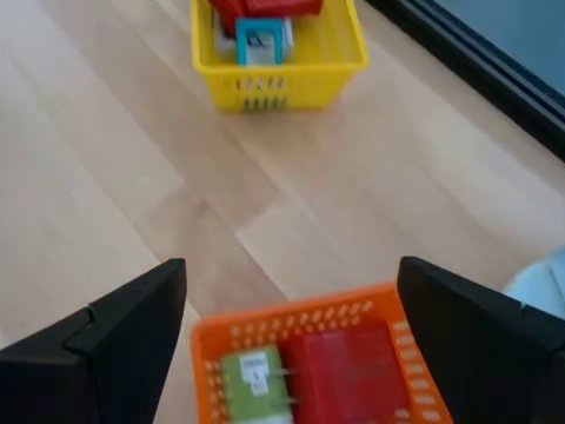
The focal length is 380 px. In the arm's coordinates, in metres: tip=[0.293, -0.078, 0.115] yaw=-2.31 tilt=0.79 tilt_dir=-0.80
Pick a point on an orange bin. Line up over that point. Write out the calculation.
Orange bin: at (230, 333)
Going straight down, the gripper lands at: (274, 316)
Offset right in the picture ≈ -0.021 m
Offset up in the picture ≈ -0.007 m
Picture right, in the arm's axes = (cos(yaw), sin(yaw)) = (cos(-2.31), sin(-2.31)) = (-0.674, -0.739)
Picture up, in the arm's axes = (-sin(yaw), cos(yaw)) = (0.739, -0.674)
Move = offset right * picture right + offset up * picture up = -0.021 * (-0.674, -0.739) + (-0.007) * (0.739, -0.674) = (0.009, 0.020) m
New position = tip + move = (0.293, -0.078) + (0.009, 0.020) = (0.302, -0.058) m
Length of the move = sqrt(0.009^2 + 0.020^2) = 0.022 m
Lined up before the move (within 0.02 m)? 0.022 >= 0.02, so no
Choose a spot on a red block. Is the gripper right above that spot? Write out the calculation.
Red block: at (347, 388)
Going straight down, the gripper lands at: (274, 316)
Offset right in the picture ≈ 0.037 m
Offset up in the picture ≈ -0.030 m
Picture right, in the arm's axes = (cos(yaw), sin(yaw)) = (cos(-2.31), sin(-2.31)) = (-0.674, -0.739)
Picture up, in the arm's axes = (-sin(yaw), cos(yaw)) = (0.739, -0.674)
Move = offset right * picture right + offset up * picture up = 0.037 * (-0.674, -0.739) + (-0.030) * (0.739, -0.674) = (-0.047, -0.007) m
New position = tip + move = (0.293, -0.078) + (-0.047, -0.007) = (0.246, -0.085) m
Length of the move = sqrt((-0.047)^2 + (-0.007)^2) = 0.048 m
Lined up (within 0.02 m)? 0.048 >= 0.02, so no
